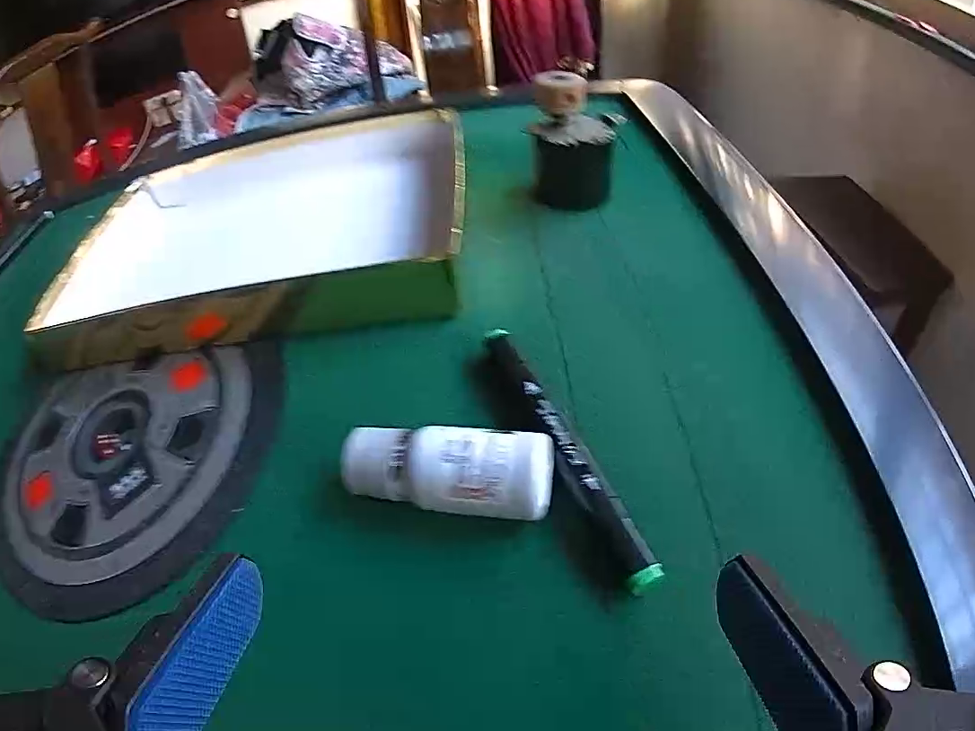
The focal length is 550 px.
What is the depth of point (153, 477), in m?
0.25
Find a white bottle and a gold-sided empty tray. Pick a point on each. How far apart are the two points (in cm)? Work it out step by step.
White bottle: at (448, 474), depth ~ 20.3 cm
Gold-sided empty tray: at (247, 314), depth ~ 29.3 cm
Difference across the image ~ 14.5 cm
Depth difference = 29.3 - 20.3 = 9.0 cm
Straight-line distance = sqrt(difference across the image**2 + depth difference**2) = sqrt(14.5**2 + 9.0**2) = 17.1 cm
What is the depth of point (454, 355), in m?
0.28
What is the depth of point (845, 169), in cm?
96.9
